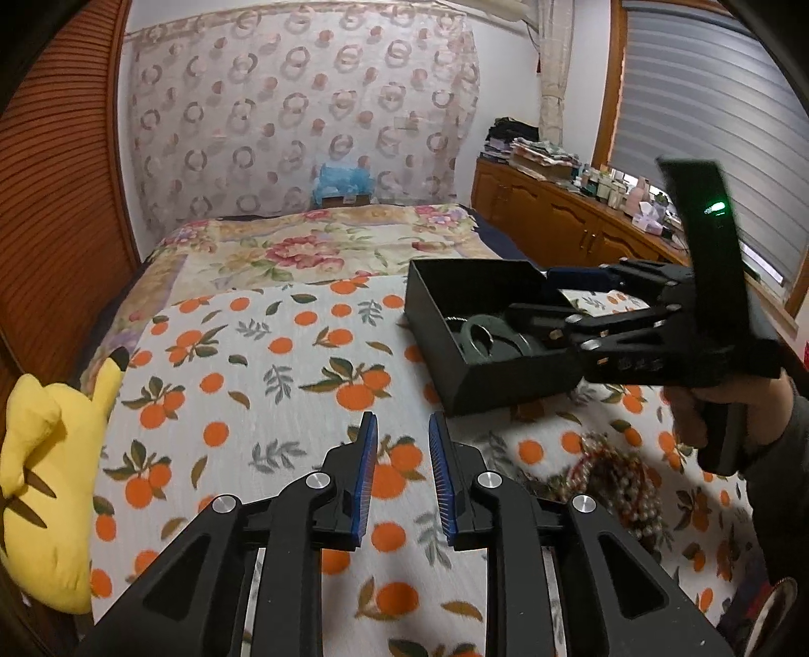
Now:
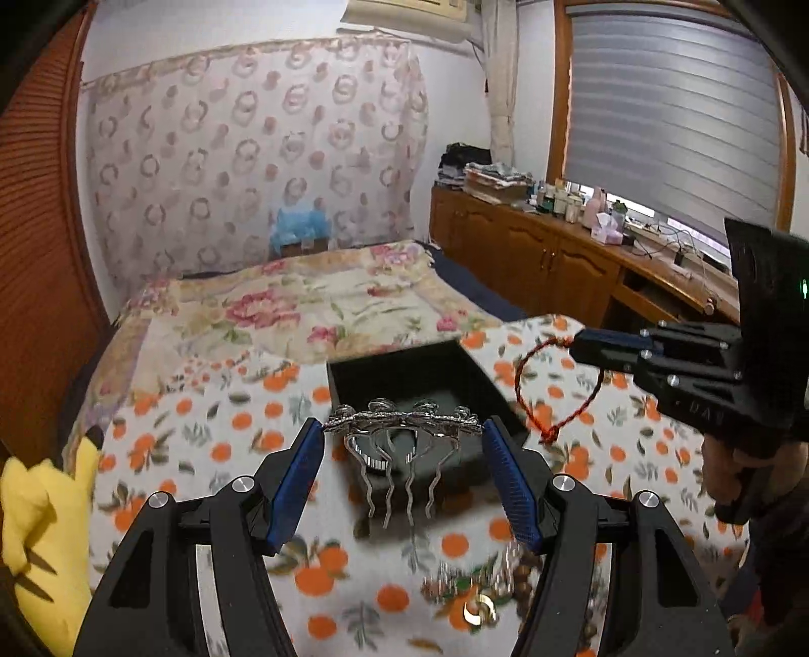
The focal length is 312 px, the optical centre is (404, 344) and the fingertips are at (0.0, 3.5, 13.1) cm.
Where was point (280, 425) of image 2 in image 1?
[349, 323]
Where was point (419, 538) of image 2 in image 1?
[496, 442]
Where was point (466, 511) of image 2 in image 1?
[539, 420]
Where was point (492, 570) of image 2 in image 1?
[566, 482]
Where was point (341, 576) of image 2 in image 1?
[413, 477]
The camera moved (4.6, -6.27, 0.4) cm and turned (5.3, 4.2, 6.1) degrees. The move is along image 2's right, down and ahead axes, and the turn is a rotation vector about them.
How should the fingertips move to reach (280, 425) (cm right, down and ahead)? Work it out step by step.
Same point in image 1: (349, 323)
Lens distortion: too large to triangulate
Depth by eye ≈ 27.0 cm
Right of the camera ≈ -11.6 cm
Down from the camera ≈ 7.7 cm
From the fingertips = (right, down, depth) − fingertips = (-11.6, 7.7, 27.0) − (0.0, 3.5, 13.1) = (-11.6, 4.2, 13.9) cm
Is that point where the fingertips would close? no
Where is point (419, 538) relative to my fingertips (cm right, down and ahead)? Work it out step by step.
Same point in image 1: (496, 442)
Lens distortion: too large to triangulate
Depth by eye ≈ 19.6 cm
Right of the camera ≈ 1.1 cm
Down from the camera ≈ 14.3 cm
From the fingertips = (right, down, depth) − fingertips = (1.1, 14.3, 19.6) − (0.0, 3.5, 13.1) = (1.1, 10.8, 6.5) cm
Is that point where the fingertips would close? no
